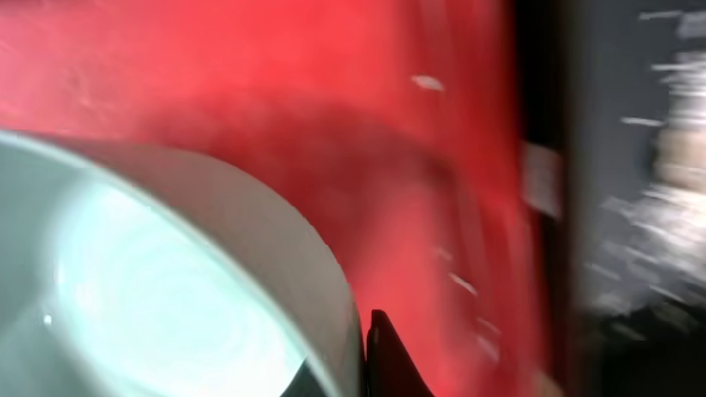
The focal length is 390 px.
How far is pixel (x=61, y=83) located from pixel (x=139, y=50) in cm?
=> The distance from pixel (x=61, y=83) to pixel (x=139, y=50) is 2.4 cm.
What distance is pixel (x=514, y=374) from the camera at in cm?
=> The distance between the lens and pixel (x=514, y=374) is 15.2 cm.
camera to pixel (x=61, y=83) longer than camera to pixel (x=460, y=289)?
=> Nope.
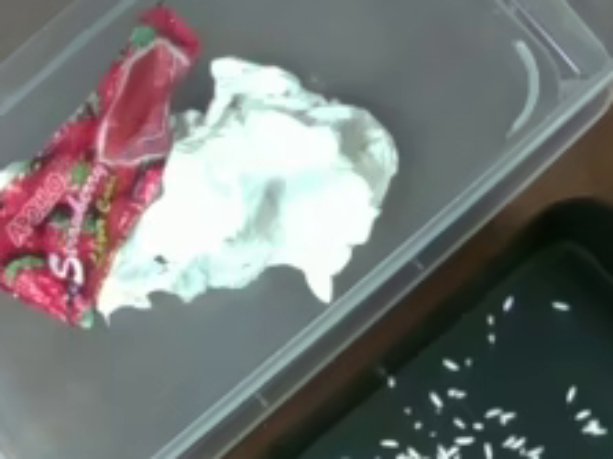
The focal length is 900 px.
How far is pixel (x=600, y=438) located from pixel (x=221, y=386) in cm?
=> The distance from pixel (x=600, y=438) to pixel (x=221, y=386) is 15.4 cm.
What distance is pixel (x=600, y=438) from the camera at in cm?
=> The distance between the lens and pixel (x=600, y=438) is 35.1 cm.
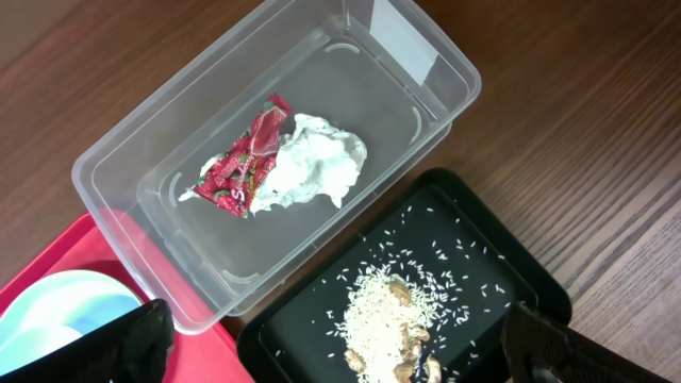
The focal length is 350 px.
How far is pixel (x=662, y=219) located from pixel (x=186, y=61) in cm?
=> The distance from pixel (x=662, y=219) to pixel (x=186, y=61) is 54.8 cm.
What distance is pixel (x=111, y=55) from the camera at in cm?
=> The distance between the lens and pixel (x=111, y=55) is 42.1 cm.
